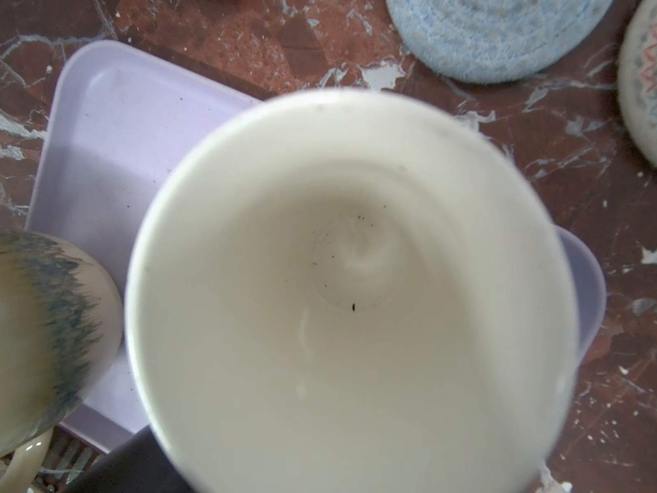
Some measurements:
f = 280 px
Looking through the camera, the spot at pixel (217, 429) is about 2.6 inches away.
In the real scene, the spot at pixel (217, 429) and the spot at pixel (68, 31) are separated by 9.5 inches, point to point.
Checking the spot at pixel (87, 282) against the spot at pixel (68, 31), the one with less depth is the spot at pixel (87, 282).
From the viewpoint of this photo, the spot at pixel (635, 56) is 4.9 inches away.
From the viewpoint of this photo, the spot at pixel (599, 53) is 5.2 inches away.
